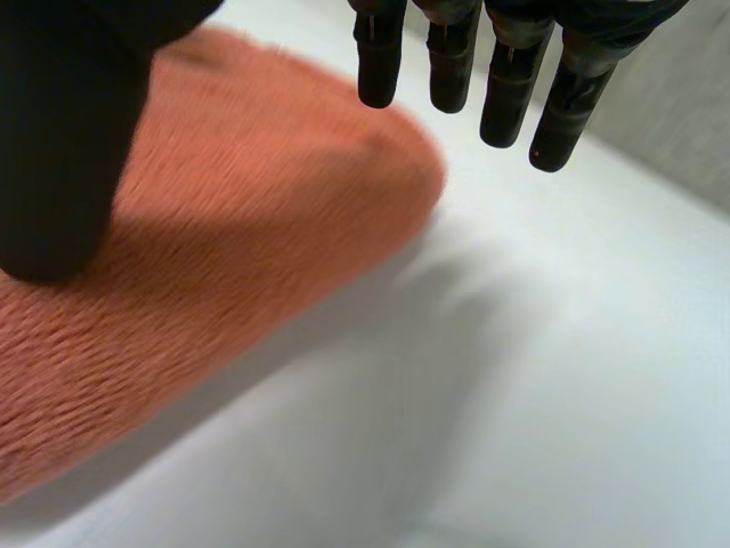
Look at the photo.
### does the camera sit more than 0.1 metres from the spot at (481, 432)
Yes

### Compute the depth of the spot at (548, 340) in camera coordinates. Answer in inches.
~8.2 inches

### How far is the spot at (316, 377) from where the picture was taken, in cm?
~15.5 centimetres

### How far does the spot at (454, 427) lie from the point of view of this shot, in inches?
~6.2 inches

